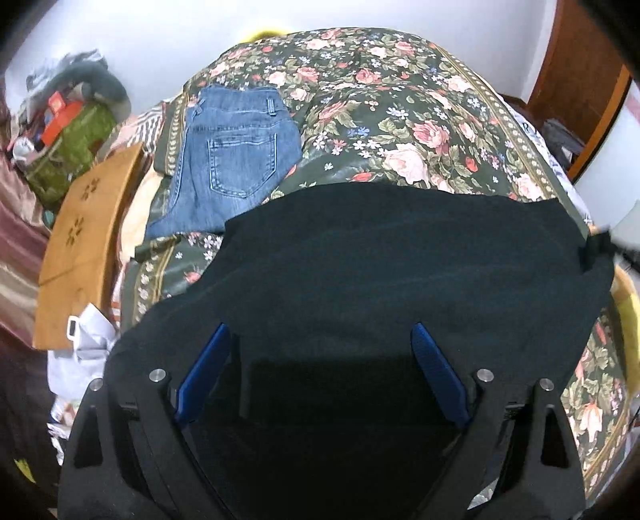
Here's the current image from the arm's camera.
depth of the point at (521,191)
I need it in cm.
~28.7 centimetres
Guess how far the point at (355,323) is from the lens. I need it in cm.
~12.3 centimetres
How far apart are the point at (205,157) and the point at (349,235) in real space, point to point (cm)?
~32.0 centimetres
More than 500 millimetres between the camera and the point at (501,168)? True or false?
false
